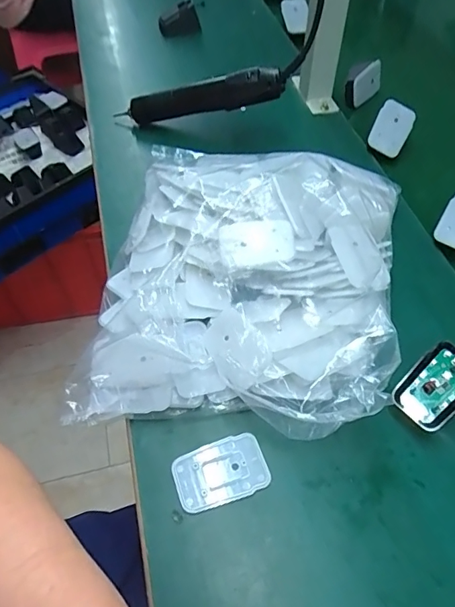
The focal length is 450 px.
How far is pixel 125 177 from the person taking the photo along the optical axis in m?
0.560

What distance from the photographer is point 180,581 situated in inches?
12.15

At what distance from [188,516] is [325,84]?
22.34 inches

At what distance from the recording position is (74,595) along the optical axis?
0.212 meters

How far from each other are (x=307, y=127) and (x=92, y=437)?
0.867 meters

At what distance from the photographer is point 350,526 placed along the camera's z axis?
1.079 ft

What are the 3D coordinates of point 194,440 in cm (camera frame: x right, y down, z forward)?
(-2.6, 10.9, 36.2)

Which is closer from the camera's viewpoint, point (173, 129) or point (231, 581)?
point (231, 581)

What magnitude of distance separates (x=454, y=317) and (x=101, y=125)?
1.605 feet

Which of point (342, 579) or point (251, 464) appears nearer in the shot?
point (342, 579)

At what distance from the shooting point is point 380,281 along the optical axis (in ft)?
1.354

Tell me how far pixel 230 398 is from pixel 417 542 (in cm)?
17.1

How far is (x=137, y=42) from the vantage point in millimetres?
794

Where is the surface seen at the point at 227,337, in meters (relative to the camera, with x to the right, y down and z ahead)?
(0.000, 0.029, 0.385)

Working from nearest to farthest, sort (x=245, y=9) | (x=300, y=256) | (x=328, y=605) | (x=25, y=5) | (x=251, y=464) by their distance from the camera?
(x=328, y=605)
(x=251, y=464)
(x=300, y=256)
(x=245, y=9)
(x=25, y=5)

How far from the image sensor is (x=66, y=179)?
2.923ft

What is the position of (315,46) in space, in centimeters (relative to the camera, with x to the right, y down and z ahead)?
(11.1, -32.3, 57.0)

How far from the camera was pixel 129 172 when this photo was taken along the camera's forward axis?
0.563 meters

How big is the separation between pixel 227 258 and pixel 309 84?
349 mm

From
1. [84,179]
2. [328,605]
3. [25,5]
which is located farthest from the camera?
[25,5]

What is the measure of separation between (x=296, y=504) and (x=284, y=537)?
0.025 m

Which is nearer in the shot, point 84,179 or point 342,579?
point 342,579

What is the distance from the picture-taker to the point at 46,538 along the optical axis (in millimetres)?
240
